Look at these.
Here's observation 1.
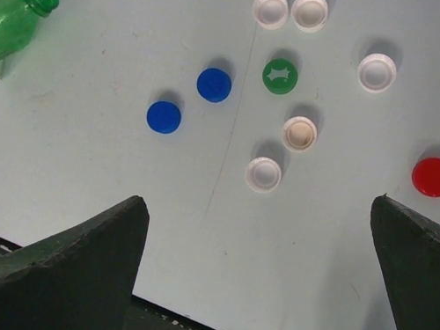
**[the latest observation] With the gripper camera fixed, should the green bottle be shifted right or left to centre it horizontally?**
right

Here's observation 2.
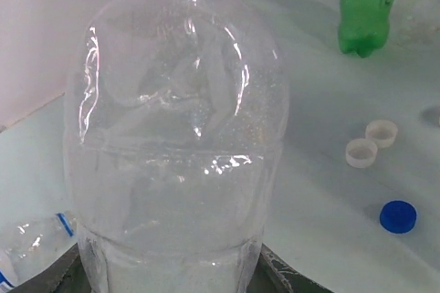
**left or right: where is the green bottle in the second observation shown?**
right

